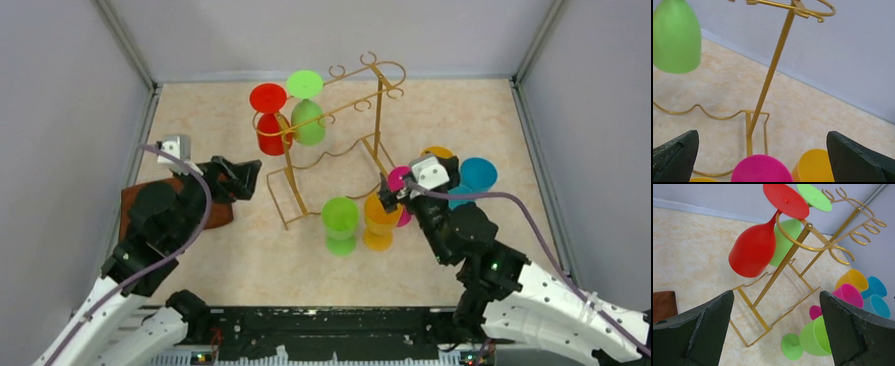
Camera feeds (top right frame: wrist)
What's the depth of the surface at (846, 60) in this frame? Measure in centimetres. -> about 68.0 cm
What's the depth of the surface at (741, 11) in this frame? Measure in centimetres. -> about 69.1 cm
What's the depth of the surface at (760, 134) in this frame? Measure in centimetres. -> about 52.0 cm
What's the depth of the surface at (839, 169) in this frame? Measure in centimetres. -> about 12.3 cm
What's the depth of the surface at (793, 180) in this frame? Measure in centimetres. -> about 27.6 cm
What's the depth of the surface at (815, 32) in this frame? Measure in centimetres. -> about 65.9 cm
